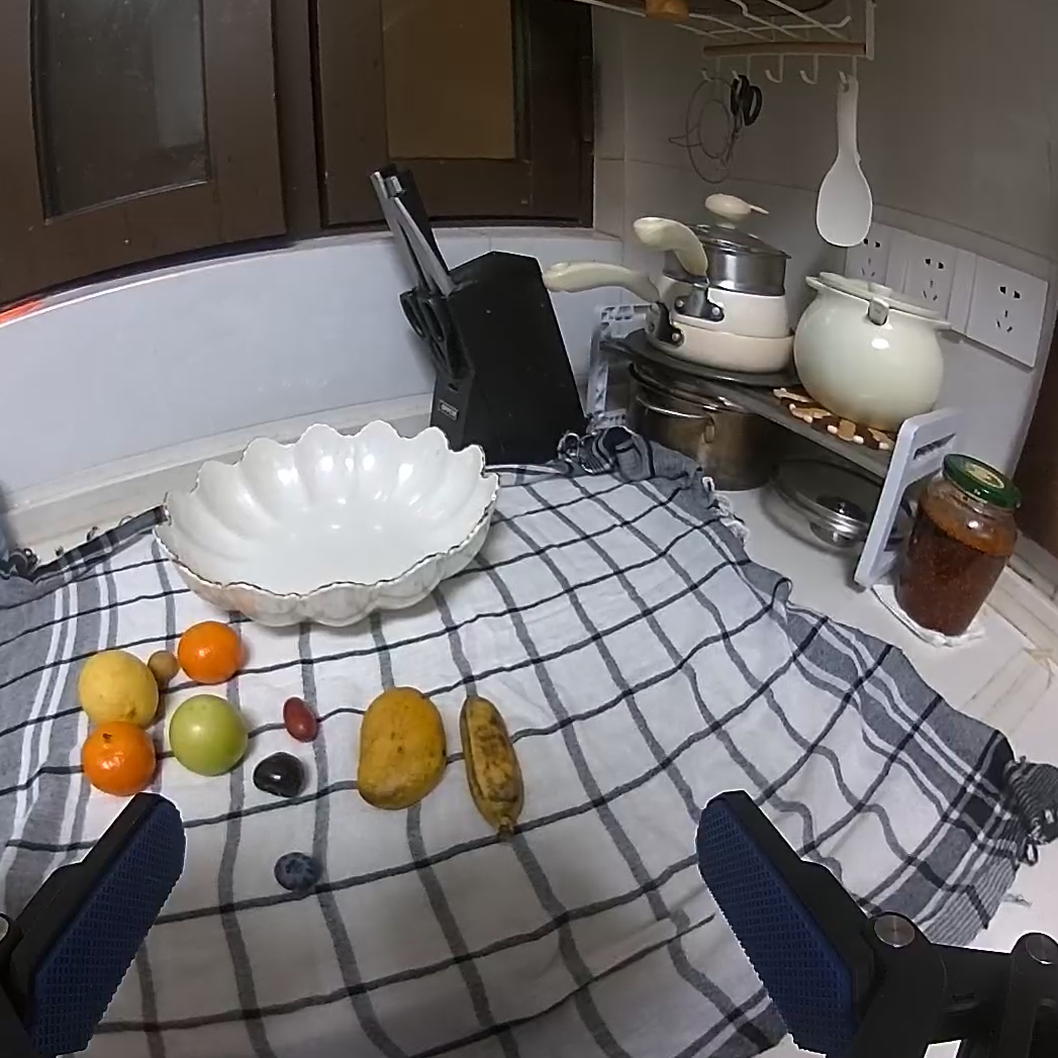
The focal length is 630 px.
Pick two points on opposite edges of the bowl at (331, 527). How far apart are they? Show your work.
Real span ≈ 27.3 cm
Edges: (156, 534), (490, 516)
Span in pixels = √((490 - 156)² + (534 - 516)²) = 334 px
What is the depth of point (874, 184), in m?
0.41
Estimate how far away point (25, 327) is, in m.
0.48
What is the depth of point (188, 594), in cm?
50.5
